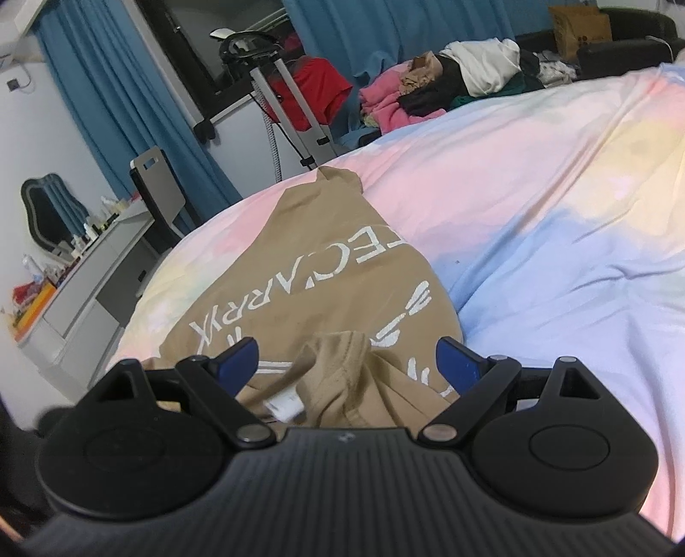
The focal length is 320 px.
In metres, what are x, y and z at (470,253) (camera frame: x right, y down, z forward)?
(0.111, -0.013, 0.276)

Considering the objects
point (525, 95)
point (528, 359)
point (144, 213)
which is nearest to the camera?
point (528, 359)

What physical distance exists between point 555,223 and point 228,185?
1.815m

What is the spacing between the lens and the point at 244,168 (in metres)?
1.727

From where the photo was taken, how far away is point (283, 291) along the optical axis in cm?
29.1

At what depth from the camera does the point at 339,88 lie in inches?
43.53

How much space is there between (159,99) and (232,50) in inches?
34.43

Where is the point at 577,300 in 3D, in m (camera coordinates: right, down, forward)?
(0.170, 0.024, 0.192)

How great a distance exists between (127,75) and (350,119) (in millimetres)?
1304

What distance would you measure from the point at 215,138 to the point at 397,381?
184.7 cm

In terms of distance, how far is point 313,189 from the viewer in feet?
1.295

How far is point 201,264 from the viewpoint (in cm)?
51.7

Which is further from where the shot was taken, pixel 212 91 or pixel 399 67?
pixel 212 91

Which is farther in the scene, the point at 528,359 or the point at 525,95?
the point at 525,95

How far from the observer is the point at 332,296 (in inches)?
10.40

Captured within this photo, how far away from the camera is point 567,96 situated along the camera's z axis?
0.397m

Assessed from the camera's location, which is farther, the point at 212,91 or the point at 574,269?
the point at 212,91

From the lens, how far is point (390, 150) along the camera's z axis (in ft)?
1.614

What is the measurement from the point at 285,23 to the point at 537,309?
1820 mm

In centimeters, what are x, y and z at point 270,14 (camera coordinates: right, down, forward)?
(-42.2, -136.3, 127.4)

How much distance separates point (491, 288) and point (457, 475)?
216 mm

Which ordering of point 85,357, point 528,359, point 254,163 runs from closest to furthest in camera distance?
point 528,359
point 85,357
point 254,163

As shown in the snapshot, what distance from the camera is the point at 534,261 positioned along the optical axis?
0.774 ft
